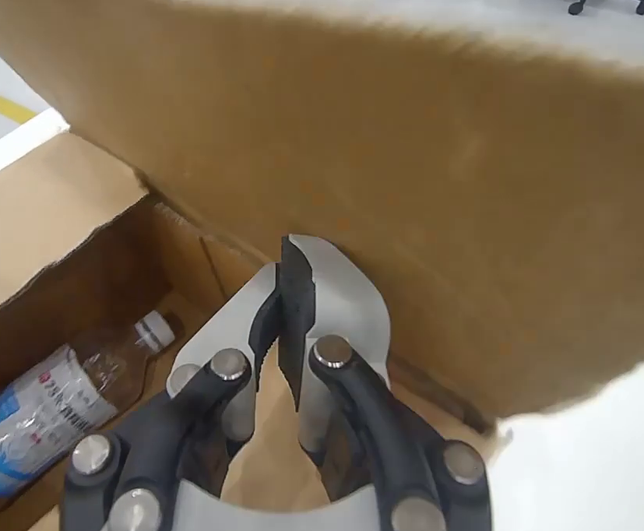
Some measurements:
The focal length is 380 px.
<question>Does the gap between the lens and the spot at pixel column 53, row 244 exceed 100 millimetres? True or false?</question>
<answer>True.</answer>
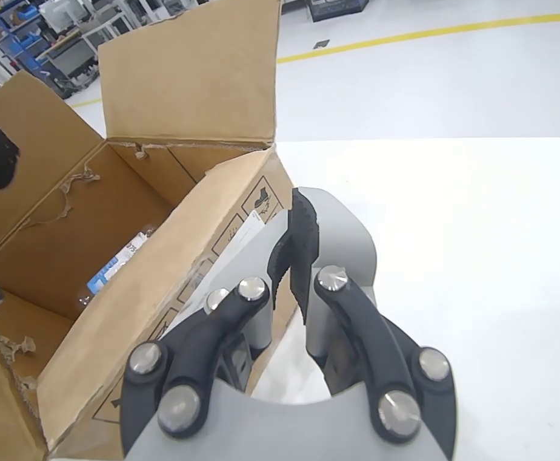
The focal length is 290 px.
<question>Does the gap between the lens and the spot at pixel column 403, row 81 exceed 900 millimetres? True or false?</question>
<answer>True.</answer>
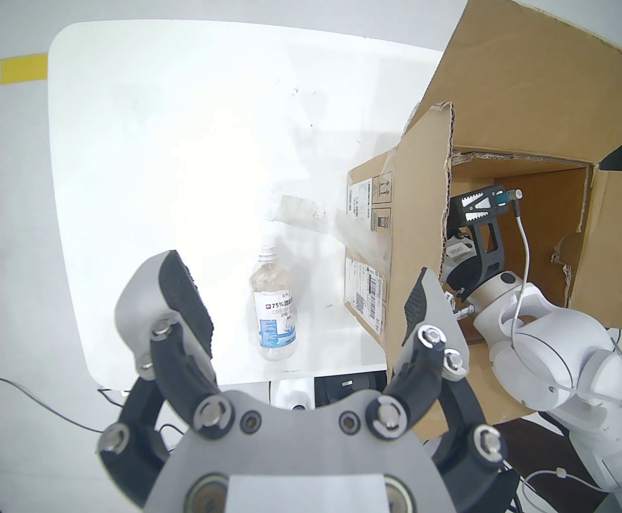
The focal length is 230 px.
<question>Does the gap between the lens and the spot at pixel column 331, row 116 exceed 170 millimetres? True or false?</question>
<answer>True.</answer>
